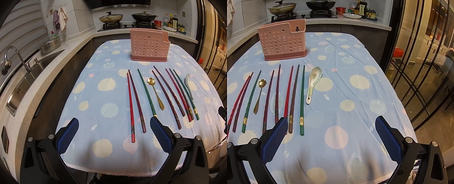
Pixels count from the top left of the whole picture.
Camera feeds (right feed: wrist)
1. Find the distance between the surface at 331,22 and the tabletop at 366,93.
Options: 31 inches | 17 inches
31 inches
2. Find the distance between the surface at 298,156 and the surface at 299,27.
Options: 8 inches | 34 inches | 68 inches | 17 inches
17 inches
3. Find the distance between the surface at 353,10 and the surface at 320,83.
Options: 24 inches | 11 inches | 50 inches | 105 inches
50 inches
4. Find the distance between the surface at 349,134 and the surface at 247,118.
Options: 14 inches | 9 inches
9 inches
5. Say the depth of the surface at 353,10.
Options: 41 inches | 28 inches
41 inches
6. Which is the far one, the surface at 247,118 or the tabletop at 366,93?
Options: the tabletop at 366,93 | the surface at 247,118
the tabletop at 366,93
